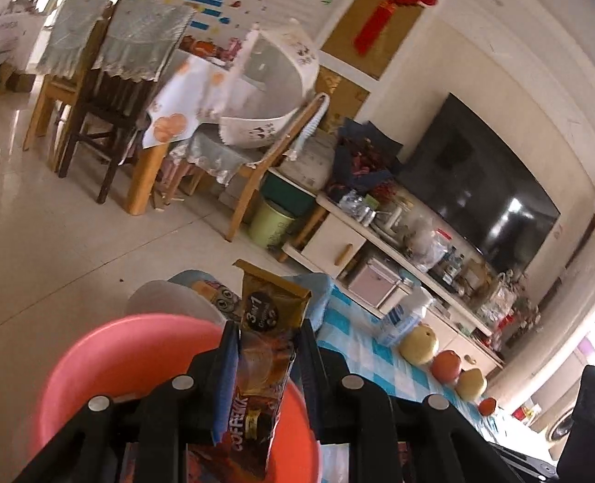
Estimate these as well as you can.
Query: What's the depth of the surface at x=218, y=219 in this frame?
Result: 64.8 inches
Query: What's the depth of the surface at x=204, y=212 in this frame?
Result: 63.8 inches
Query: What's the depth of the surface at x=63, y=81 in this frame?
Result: 35.3 inches
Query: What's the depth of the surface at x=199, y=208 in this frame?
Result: 63.9 inches
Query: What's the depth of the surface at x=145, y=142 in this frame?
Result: 39.6 inches
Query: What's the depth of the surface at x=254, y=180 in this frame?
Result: 54.0 inches
